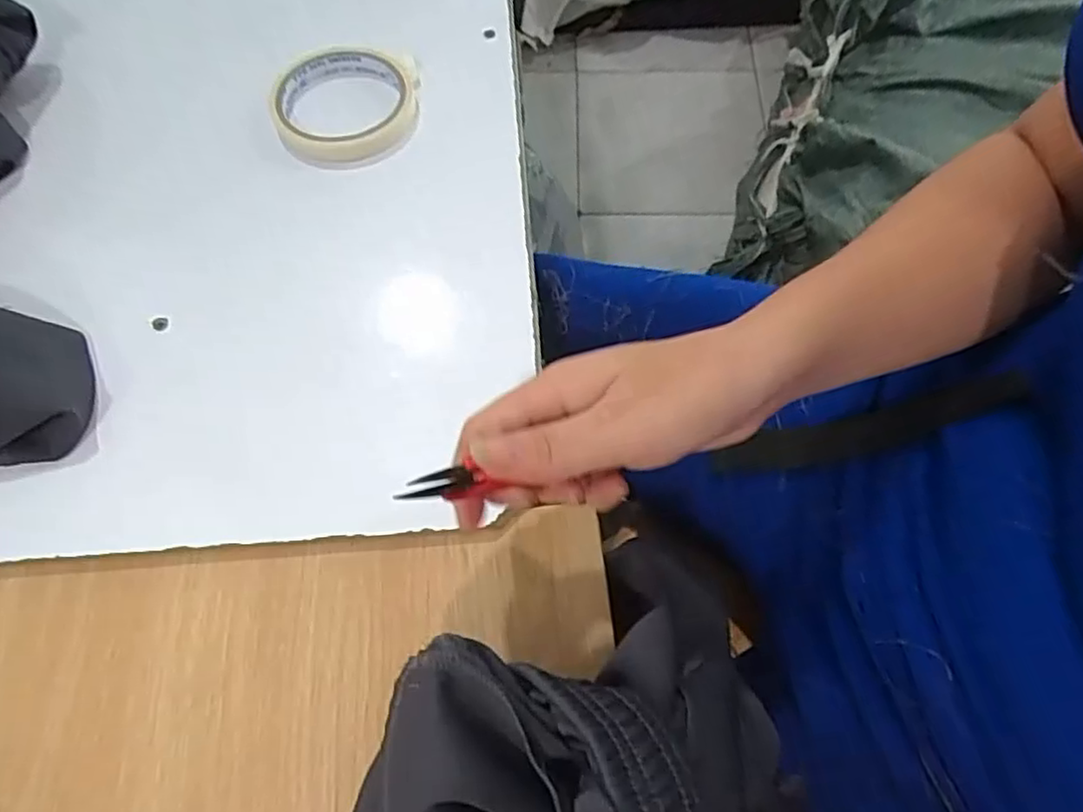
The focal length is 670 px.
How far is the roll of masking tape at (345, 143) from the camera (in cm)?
45.0
